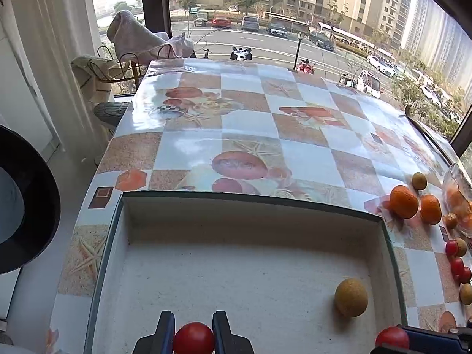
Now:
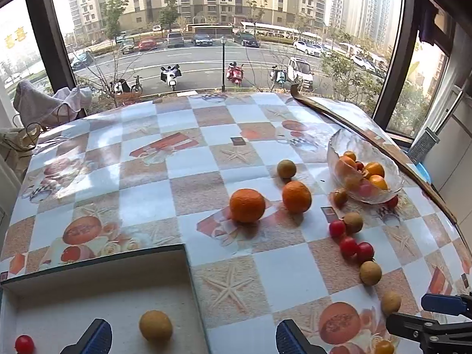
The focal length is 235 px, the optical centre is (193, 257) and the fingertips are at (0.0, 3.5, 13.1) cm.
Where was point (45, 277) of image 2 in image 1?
[204, 203]
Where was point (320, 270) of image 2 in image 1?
[441, 280]
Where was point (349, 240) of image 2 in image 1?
[458, 261]
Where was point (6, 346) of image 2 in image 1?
[111, 291]
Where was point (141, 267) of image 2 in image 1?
[321, 226]
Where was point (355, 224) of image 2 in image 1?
[462, 249]
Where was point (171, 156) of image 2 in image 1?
[325, 127]
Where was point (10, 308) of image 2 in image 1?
[125, 234]
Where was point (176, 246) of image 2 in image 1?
[375, 217]
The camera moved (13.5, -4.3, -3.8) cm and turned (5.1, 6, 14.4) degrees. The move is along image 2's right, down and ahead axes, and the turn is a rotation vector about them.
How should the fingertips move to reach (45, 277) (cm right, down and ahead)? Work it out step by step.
Match in image 1: (204, 203)
Lens distortion: too large to triangulate
Depth by eye ≈ 20.1 cm
Right of the camera ≈ -14.8 cm
Down from the camera ≈ 2.0 cm
From the fingertips = (right, down, depth) - fingertips = (-14.8, 2.0, 20.1) - (0.0, 3.5, 13.1) = (-14.8, -1.5, 7.0) cm
If I closed now, would that point be between the fingertips? no
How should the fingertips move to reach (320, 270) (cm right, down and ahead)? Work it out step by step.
Match in image 1: (441, 280)
Lens distortion: too large to triangulate
Depth by eye ≈ 21.9 cm
Right of the camera ≈ 13.2 cm
Down from the camera ≈ 1.4 cm
From the fingertips = (right, down, depth) - fingertips = (13.2, 1.4, 21.9) - (0.0, 3.5, 13.1) = (13.2, -2.1, 8.8) cm
If I closed now, would that point be between the fingertips? no
